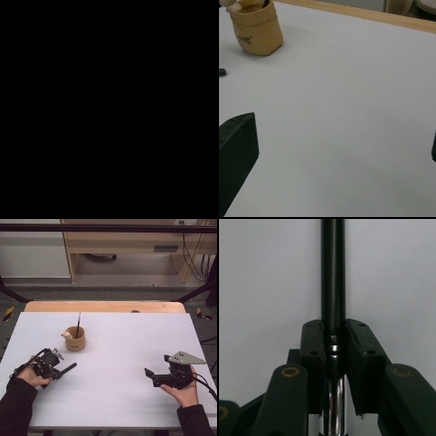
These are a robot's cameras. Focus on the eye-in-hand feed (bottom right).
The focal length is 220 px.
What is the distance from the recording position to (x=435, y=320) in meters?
0.12

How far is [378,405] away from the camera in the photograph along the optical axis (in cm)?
7.8

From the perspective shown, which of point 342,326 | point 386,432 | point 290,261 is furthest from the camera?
point 290,261

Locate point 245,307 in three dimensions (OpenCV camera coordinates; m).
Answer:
(-0.043, -0.011, 0.109)

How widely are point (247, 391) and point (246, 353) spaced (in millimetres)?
20

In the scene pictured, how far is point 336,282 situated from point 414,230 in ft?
0.19

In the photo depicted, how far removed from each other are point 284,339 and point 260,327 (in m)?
0.01

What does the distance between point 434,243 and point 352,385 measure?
0.09 m

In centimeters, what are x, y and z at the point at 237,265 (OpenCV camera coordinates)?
(-4.7, -3.3, 10.9)

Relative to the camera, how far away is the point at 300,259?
0.364ft

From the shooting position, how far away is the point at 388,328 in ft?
0.37

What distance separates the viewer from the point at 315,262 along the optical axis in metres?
0.11

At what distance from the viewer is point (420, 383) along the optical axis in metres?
0.07

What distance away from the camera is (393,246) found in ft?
0.37

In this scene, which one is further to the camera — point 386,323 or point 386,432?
point 386,323

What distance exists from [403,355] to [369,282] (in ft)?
0.14

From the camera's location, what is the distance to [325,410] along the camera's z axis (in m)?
0.09

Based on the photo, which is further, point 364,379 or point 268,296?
point 268,296

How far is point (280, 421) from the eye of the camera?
0.05 metres

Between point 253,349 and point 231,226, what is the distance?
0.07m

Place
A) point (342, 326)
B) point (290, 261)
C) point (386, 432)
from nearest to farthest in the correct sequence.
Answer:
point (386, 432), point (342, 326), point (290, 261)

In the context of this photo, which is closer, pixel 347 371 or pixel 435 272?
pixel 347 371

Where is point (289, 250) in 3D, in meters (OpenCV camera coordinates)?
(-0.020, -0.040, 0.111)
